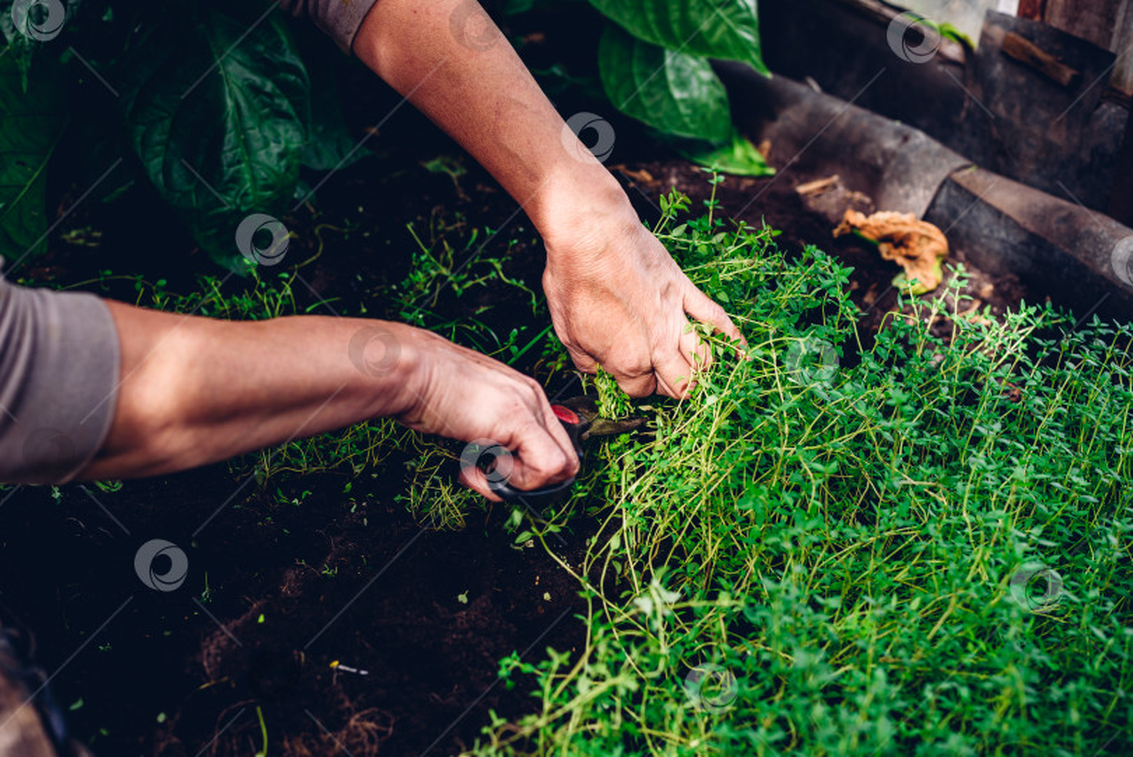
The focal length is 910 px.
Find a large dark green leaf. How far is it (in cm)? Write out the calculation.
Position in the image: (663, 87)
Endpoints: (599, 48), (730, 128)
Size in pixels = sqrt((730 - 599)^2 + (128 - 48)^2) = 153 px
Physical size ≈ 11.5 cm
Distance = focal length * physical size / size in pixels = 910 * 11.5 / 153 = 68.4 cm
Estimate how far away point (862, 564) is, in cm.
41.3
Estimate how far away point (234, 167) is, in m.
0.512
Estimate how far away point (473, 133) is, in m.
0.470
